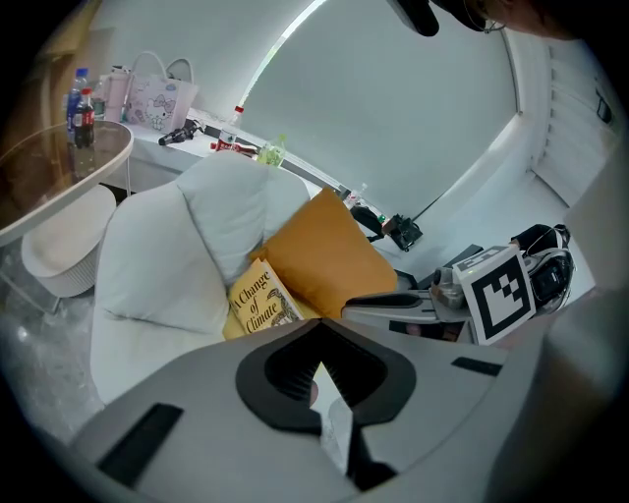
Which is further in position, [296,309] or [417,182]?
[417,182]

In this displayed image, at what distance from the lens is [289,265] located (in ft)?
1.262

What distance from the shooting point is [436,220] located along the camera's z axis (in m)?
1.229

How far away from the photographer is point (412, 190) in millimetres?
1056

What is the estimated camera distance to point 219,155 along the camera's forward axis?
0.272 m

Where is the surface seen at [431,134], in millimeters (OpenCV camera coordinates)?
(773, -807, 686)

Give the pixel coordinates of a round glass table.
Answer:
[60, 166]

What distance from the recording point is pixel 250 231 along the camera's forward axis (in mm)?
376

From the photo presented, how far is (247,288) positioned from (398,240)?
53.17 inches

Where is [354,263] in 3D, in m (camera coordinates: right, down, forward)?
(0.120, 0.035, 0.472)

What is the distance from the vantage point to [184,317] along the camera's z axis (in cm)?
20.3

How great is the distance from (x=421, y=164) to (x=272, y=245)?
3.950 ft

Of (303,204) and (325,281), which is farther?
(303,204)

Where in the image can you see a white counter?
[149,147]

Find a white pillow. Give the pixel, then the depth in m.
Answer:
(225, 211), 0.298 m

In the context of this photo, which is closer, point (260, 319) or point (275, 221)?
point (260, 319)

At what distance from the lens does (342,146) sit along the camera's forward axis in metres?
0.710

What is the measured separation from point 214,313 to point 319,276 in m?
0.287

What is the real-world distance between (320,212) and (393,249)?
1.106 metres

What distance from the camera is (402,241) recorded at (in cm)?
128.1
